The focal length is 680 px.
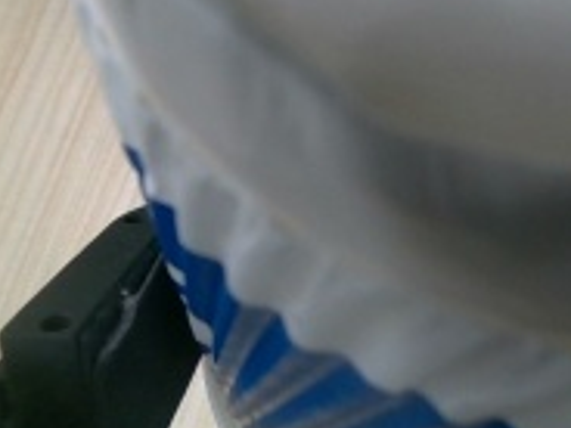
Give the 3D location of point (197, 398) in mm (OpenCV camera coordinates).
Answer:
(-29, 63, 240)

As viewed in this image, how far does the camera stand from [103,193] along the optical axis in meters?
0.24

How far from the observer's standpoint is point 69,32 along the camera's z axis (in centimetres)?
24.2

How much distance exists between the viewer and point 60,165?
24.4cm

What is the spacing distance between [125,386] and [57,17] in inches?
7.82

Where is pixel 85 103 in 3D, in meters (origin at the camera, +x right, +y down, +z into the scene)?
(-0.068, -0.038, 0.241)

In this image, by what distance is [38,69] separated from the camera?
0.24 m

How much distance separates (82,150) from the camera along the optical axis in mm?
242

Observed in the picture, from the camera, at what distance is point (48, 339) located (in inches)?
2.54

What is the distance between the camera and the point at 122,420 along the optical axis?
7.3 cm

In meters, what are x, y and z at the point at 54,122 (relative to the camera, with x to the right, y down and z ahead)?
(-0.078, -0.032, 0.244)

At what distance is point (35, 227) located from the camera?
246 mm

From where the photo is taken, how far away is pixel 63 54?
242 mm
